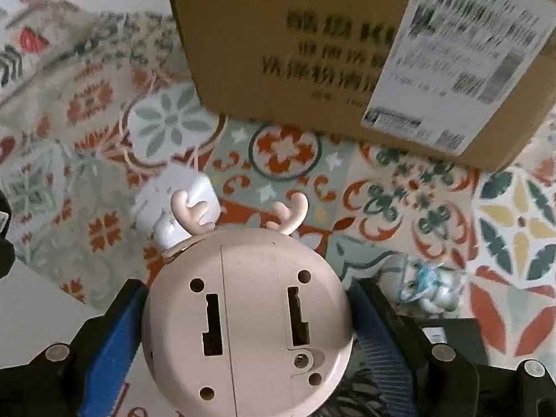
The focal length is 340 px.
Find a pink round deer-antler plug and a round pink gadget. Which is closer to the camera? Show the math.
Pink round deer-antler plug: at (292, 216), depth ~ 12.3 cm
Round pink gadget: at (246, 319), depth ~ 9.7 cm
Comparison: 9.7 < 12.3
Closer to the camera: round pink gadget
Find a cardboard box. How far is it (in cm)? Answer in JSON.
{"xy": [363, 10], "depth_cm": 14.2}
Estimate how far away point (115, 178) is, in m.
0.239
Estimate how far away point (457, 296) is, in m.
0.161
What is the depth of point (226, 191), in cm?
22.5
